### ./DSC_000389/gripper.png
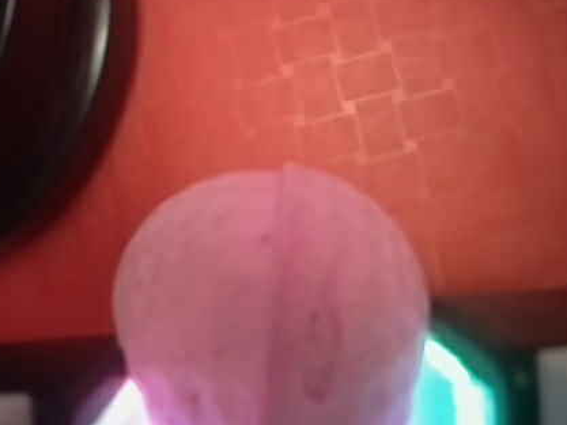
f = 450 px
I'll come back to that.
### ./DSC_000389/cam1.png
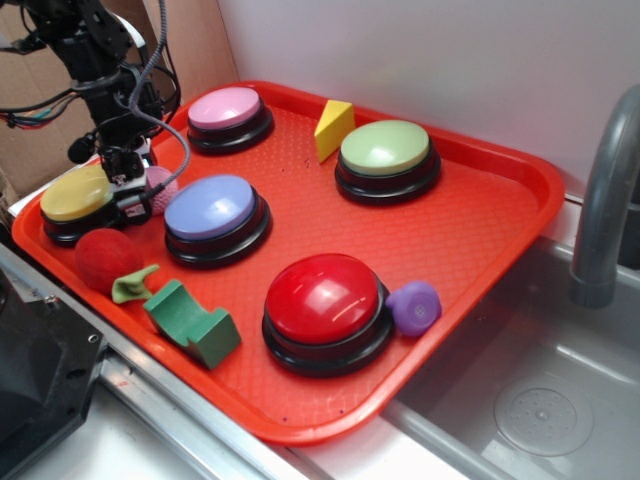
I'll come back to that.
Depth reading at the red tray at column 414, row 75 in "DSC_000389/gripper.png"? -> 7.2cm
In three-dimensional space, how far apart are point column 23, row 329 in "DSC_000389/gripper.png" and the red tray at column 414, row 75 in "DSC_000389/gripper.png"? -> 7.9cm
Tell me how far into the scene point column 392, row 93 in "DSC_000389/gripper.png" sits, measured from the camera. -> 7.2cm
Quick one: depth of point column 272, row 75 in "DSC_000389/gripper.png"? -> 7.2cm
